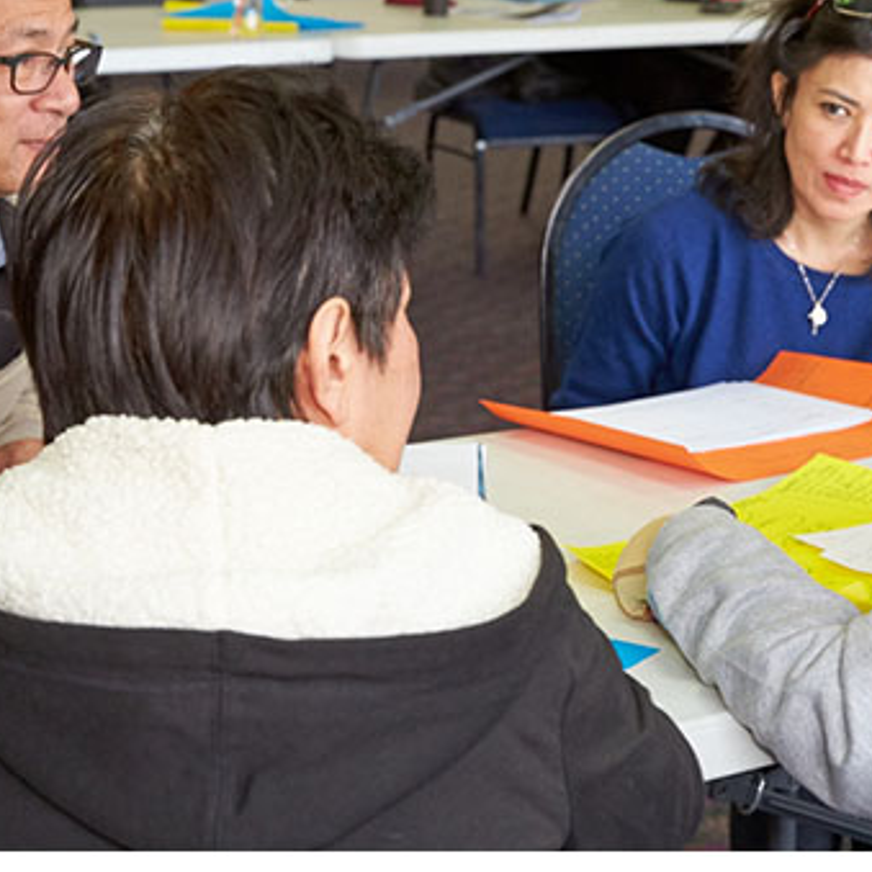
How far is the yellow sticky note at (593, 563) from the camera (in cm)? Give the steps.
Endpoints: (568, 552), (624, 545)
Physical span ≈ 4.6 cm
Apparent span = √((624 − 568)² + (552 − 545)²) = 56 px
Focal length ≈ 2040 px
Distance from the camera = focal length × physical span ÷ apparent span = 2040 × 4.6 ÷ 56 = 167.6 cm
